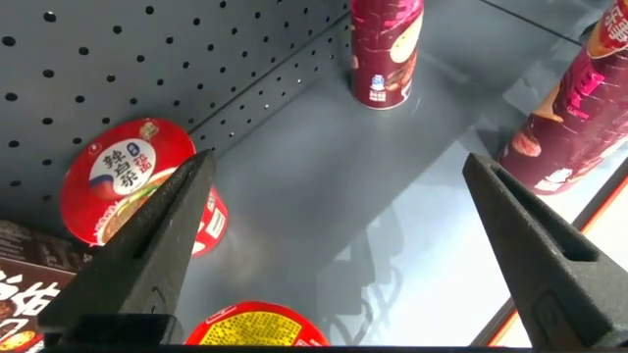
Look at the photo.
What's the depth of the point at (x=412, y=175) in this frame? (in millimeters)
About 314 mm
Distance of the point at (x=412, y=175) relative to the point at (x=66, y=333)? (in millimeters)
About 293 mm
For this image, determine the depth of the point at (x=534, y=153). (in millimeters)
About 258 mm
which is nearer, the point at (x=66, y=333) or the point at (x=159, y=273)
The point at (x=66, y=333)
what's the real distance the point at (x=159, y=273) to the point at (x=313, y=54)
(in millimeters)
About 312 mm
